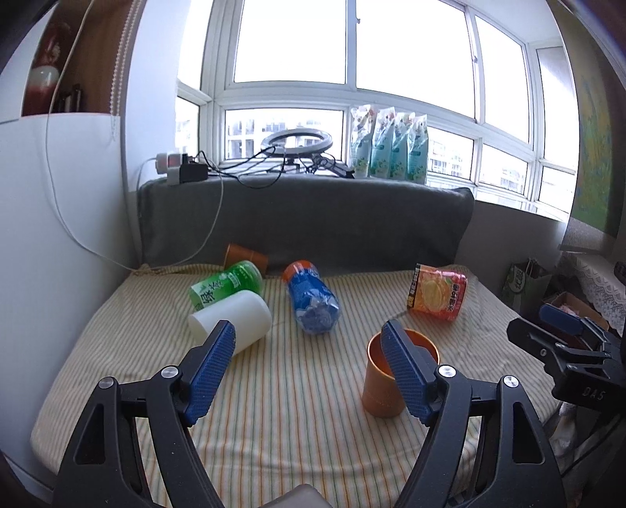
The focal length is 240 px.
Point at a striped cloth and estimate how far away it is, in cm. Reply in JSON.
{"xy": [285, 422], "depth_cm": 20.7}
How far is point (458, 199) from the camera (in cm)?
50.5
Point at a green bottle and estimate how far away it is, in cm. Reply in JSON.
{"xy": [242, 276], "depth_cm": 37.5}
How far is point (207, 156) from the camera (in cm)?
107.1
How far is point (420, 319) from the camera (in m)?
0.367
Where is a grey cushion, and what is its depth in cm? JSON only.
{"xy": [348, 226], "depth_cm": 51.6}
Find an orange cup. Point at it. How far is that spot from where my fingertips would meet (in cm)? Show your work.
Where the fingertips would meet: pixel (307, 321), depth: about 13.1 cm
Orange cup: pixel (235, 253), depth: about 44.7 cm
Ahead = object depth - fingertip depth = 44.7 - 13.1 = 31.6 cm
Right of the fingertips: about -13.8 cm
Down from the fingertips: about -4.6 cm
Distance = sqrt(ahead^2 + right^2 + down^2) = sqrt(31.6^2 + (-13.8)^2 + (-4.6)^2) = 34.8 cm
